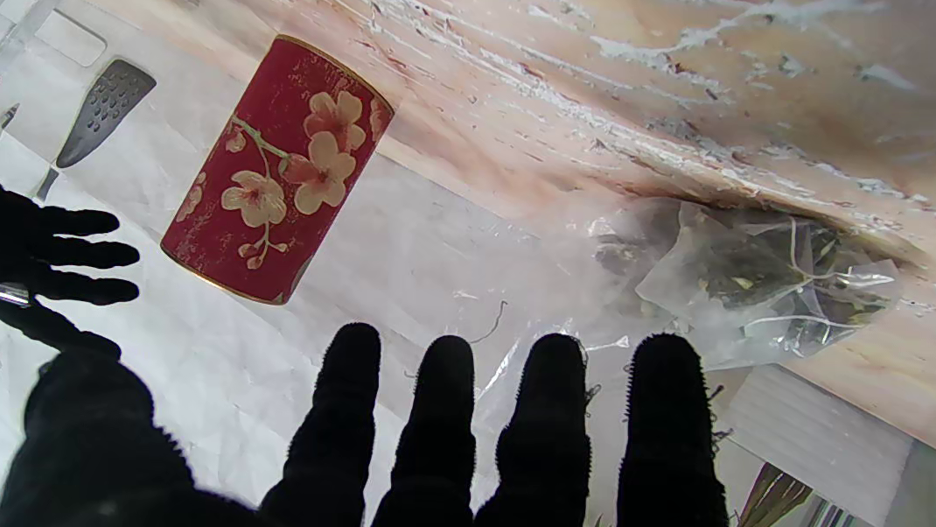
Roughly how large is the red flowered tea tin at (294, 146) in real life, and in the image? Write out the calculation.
Actual size ≈ 16.1 cm
Endpoints: (216, 284), (341, 64)
Size in pixels = √((341 - 216)² + (284 - 64)²) = 253 px
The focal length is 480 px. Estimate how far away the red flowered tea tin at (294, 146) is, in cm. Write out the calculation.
Depth = focal length · actual size / size in pixels = 480 · 16.1 / 253 = 30.5 cm
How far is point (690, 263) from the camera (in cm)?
19.4
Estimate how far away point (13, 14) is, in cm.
67.0
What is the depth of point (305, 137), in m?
0.304
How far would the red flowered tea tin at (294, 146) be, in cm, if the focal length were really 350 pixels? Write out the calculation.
Depth = focal length · actual size / size in pixels = 350 · 16.1 / 253 = 22.3 cm
